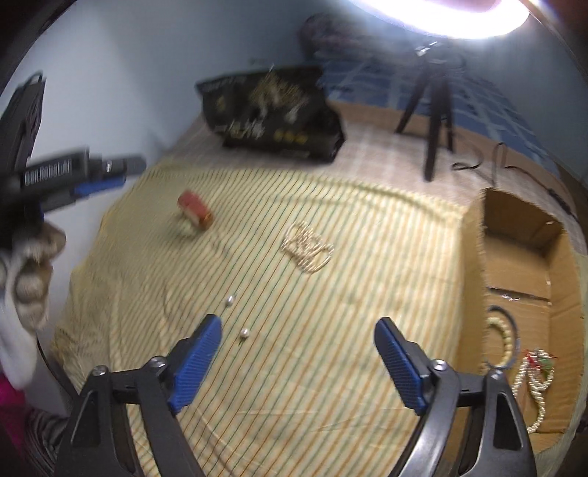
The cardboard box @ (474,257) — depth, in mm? 157 mm
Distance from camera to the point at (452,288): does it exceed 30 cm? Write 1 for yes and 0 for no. 0
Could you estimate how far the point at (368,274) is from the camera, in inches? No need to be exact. 9 in
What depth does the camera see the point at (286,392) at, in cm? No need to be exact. 17 cm
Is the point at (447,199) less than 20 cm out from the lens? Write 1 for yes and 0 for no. 0
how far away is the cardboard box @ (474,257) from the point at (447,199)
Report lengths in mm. 124 mm
